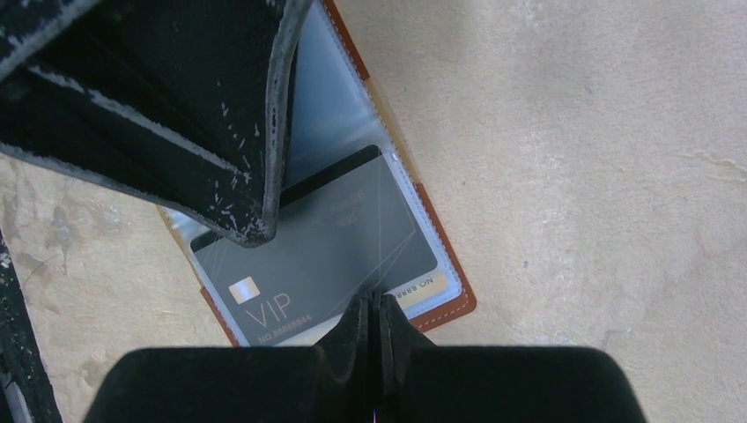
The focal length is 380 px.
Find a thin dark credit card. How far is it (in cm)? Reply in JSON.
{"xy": [349, 247], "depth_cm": 14.9}
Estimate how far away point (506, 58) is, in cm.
14.5
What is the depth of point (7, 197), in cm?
16.7
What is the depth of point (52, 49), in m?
0.065
